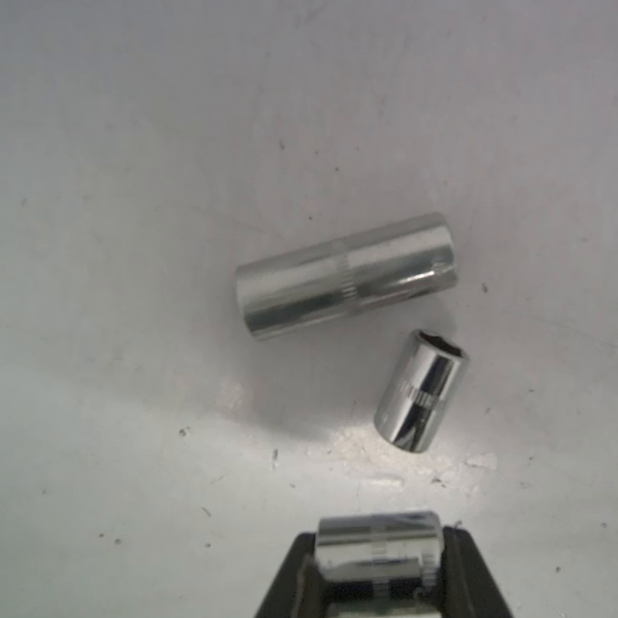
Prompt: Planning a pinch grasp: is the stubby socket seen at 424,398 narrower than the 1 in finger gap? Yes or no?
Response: Yes

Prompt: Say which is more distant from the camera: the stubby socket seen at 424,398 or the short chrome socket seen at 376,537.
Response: The stubby socket

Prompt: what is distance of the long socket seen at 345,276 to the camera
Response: Around 3.8 in

